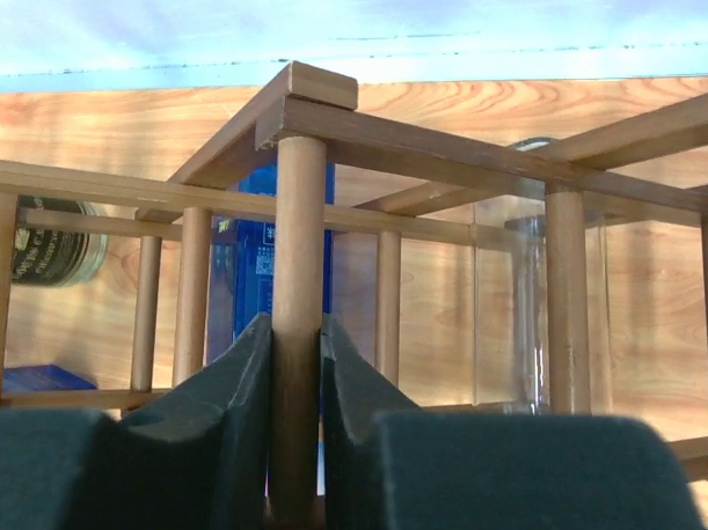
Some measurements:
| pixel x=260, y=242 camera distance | 277 millimetres |
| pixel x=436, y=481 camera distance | 32 millimetres |
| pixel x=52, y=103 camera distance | 444 millimetres |
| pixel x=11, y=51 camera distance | 429 millimetres |
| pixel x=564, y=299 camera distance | 170 millimetres |
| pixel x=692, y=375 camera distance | 306 millimetres |
